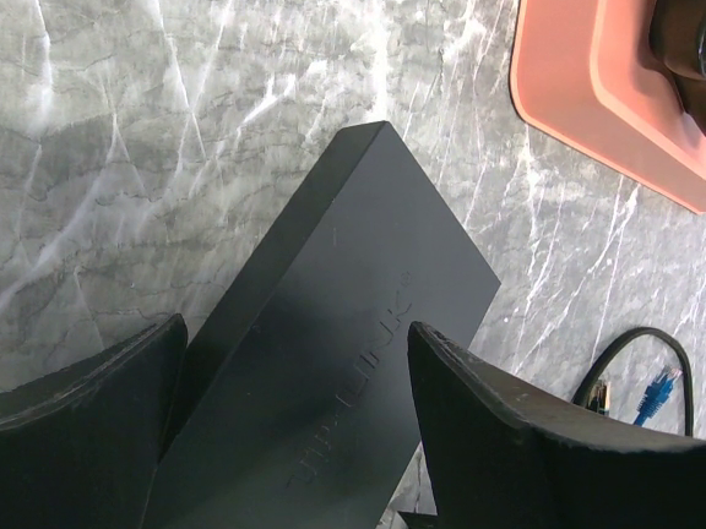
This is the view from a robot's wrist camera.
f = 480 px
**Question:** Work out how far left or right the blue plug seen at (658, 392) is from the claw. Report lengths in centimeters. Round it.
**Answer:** right 27 cm

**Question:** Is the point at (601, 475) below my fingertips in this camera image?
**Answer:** yes

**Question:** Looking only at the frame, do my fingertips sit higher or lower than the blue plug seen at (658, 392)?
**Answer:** higher

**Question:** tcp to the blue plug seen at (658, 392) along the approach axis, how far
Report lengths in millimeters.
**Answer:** 83 mm

